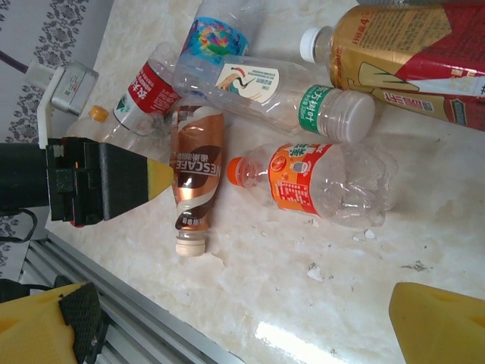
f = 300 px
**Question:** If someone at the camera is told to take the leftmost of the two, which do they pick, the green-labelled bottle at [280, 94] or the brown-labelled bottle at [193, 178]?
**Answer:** the brown-labelled bottle

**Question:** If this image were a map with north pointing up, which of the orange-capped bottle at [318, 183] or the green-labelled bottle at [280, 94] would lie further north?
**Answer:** the green-labelled bottle

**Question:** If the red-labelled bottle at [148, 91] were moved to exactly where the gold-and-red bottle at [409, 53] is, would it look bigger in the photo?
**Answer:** yes

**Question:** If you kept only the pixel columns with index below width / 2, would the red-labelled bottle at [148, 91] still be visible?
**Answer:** yes

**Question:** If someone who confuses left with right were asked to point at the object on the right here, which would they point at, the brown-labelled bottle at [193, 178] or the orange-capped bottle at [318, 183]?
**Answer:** the brown-labelled bottle

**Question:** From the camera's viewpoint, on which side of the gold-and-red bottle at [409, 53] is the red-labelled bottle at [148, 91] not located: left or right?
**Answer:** right

